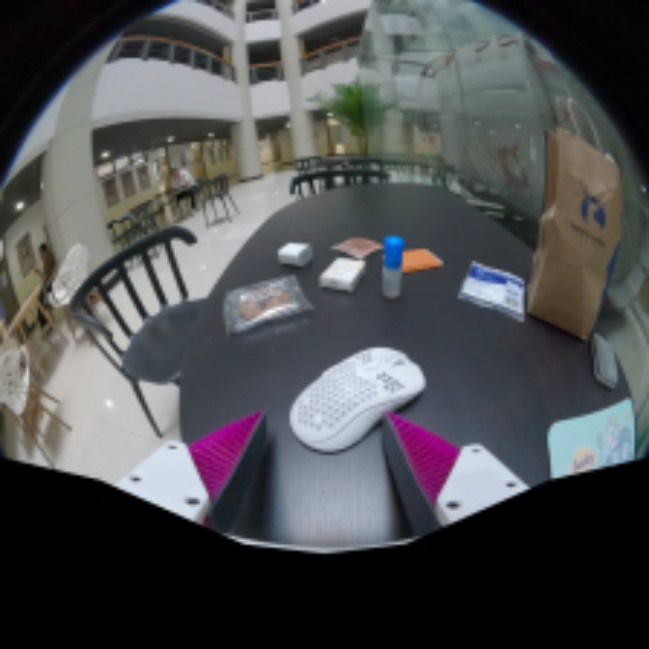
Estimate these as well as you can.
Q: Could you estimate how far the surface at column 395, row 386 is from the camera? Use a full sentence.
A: From where the picture was taken, the surface at column 395, row 386 is about 25.4 cm away.
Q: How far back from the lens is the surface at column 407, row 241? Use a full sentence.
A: The surface at column 407, row 241 sits 60.2 cm from the camera.
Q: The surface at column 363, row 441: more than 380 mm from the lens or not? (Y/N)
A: N.
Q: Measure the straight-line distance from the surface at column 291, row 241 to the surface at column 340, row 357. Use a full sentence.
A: The distance separating the surface at column 291, row 241 and the surface at column 340, row 357 is roughly 43.7 cm.
